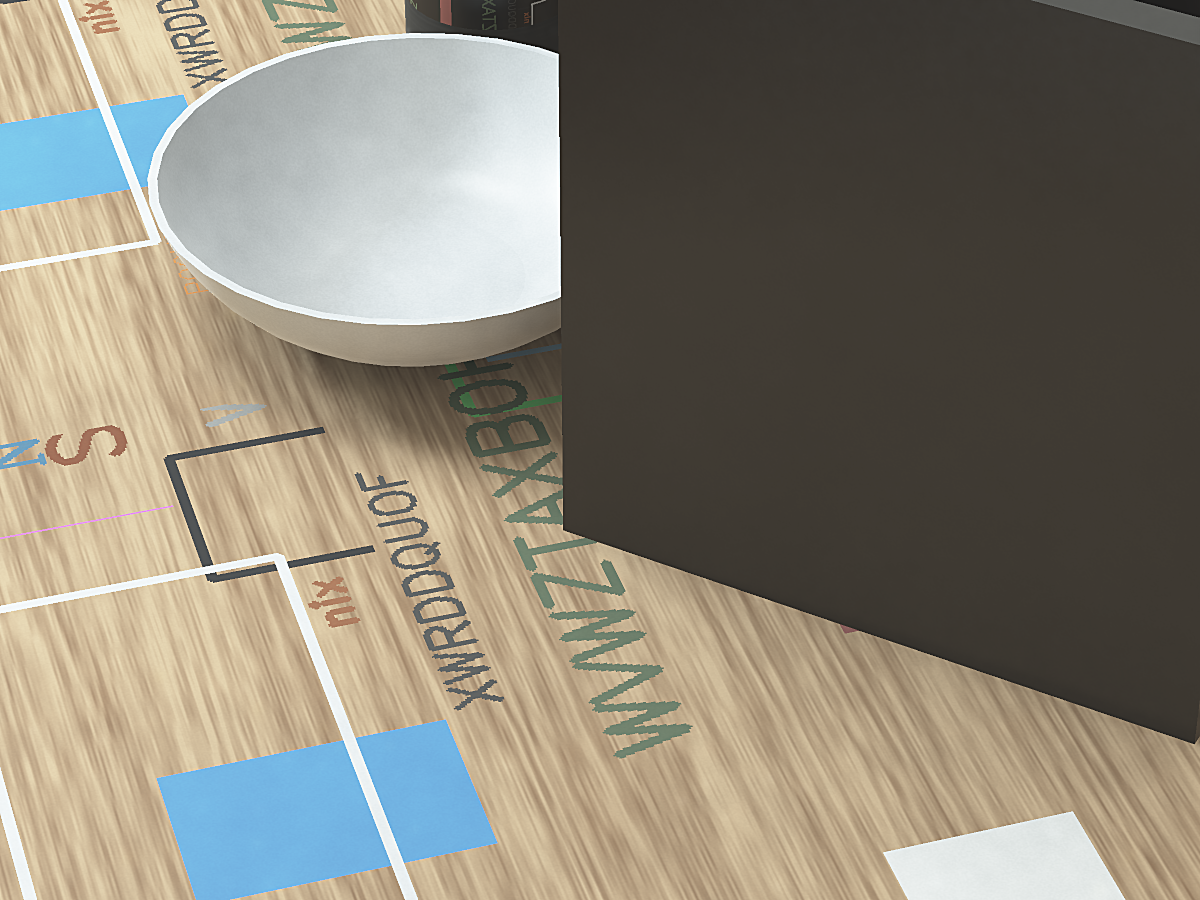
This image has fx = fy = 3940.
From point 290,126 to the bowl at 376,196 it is four centimetres.
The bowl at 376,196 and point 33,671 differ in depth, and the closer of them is point 33,671.
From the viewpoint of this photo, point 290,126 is one hundred thirty centimetres away.
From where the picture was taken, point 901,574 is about one hundred eleven centimetres away.
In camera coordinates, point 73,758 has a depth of one hundred nine centimetres.
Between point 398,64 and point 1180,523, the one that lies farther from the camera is point 398,64.
